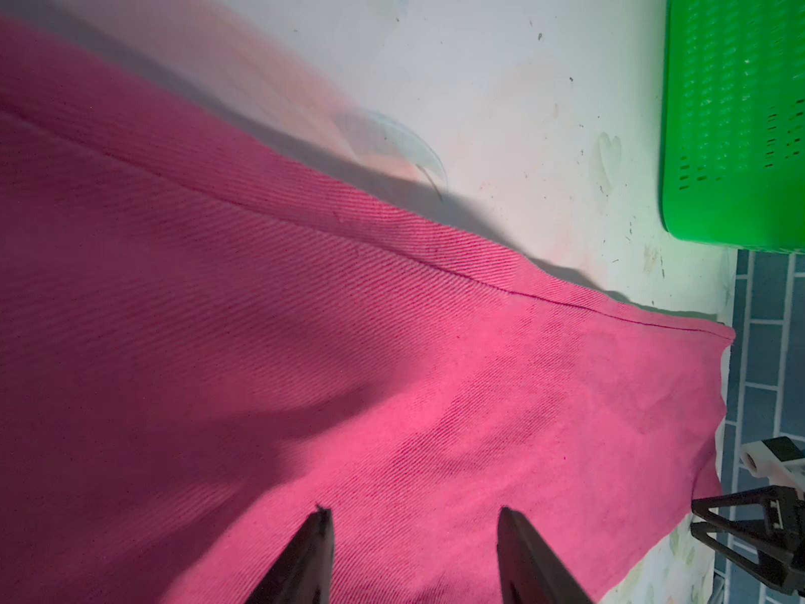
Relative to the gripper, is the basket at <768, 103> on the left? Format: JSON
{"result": false}
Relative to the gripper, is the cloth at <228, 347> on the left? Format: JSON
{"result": true}
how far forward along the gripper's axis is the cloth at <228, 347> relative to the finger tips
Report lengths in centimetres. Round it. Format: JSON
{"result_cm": 2}
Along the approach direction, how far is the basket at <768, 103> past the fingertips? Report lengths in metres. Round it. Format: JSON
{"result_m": 0.21}
